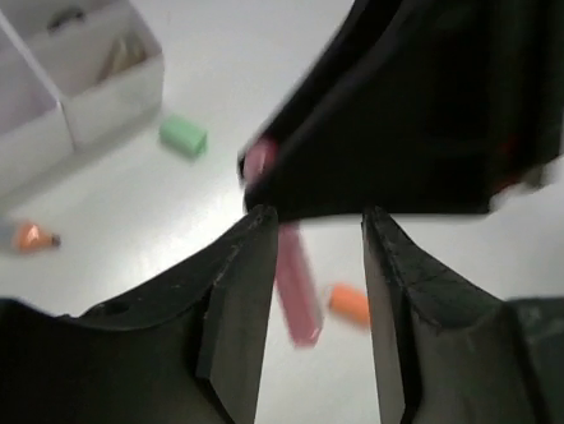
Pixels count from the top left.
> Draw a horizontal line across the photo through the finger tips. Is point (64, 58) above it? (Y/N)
Y
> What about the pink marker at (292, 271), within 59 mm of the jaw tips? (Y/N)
Y
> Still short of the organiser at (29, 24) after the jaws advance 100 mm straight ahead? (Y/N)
Y
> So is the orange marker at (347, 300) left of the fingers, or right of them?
right
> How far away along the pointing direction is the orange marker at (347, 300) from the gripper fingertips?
roughly 91 mm
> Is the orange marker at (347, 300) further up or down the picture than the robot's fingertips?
down
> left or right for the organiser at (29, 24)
left
